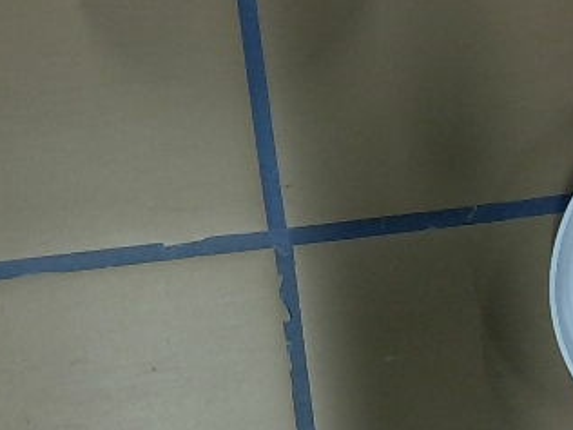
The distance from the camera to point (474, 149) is 44.7 cm.
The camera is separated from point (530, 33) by 43.9 cm.
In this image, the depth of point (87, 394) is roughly 47.0 cm.
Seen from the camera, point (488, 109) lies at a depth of 44.4 cm.
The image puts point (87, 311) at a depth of 46.5 cm.
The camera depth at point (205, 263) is 46.0 cm.
